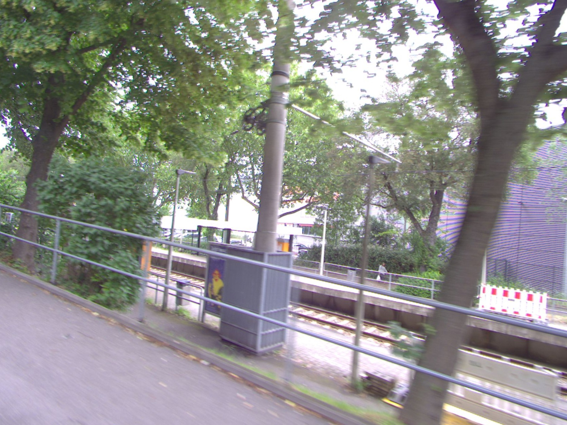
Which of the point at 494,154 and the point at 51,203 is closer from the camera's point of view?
the point at 494,154

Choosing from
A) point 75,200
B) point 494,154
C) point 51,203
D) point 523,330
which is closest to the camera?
point 494,154

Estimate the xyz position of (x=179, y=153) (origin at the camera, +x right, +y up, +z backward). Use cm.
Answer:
(-255, 140, -885)

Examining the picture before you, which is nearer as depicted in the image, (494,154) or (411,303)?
(494,154)

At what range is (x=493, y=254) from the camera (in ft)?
9.25

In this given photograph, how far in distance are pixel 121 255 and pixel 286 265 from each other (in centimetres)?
356

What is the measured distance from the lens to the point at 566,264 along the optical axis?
2379cm

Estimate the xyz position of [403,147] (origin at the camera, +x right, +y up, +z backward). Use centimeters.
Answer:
(215, 111, -620)

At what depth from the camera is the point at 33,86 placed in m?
7.36

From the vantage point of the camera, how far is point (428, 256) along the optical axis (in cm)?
2314

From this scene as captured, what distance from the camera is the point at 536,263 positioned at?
1006 inches

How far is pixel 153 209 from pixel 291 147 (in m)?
27.7

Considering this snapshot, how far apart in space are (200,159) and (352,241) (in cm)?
2864

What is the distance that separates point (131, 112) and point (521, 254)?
29.1m

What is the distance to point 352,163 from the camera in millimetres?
22262

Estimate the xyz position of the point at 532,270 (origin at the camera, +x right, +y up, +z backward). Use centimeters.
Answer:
(1909, -430, -2579)

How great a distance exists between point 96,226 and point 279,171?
3.94 metres

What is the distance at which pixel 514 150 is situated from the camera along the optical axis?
2.78 meters

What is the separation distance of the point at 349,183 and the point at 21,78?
19.1m

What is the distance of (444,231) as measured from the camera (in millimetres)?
31699

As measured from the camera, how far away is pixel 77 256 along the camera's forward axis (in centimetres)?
488

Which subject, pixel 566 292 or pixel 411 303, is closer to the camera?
pixel 411 303

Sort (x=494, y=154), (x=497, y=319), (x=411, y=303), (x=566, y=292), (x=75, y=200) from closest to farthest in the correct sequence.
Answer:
(x=494, y=154), (x=75, y=200), (x=497, y=319), (x=411, y=303), (x=566, y=292)
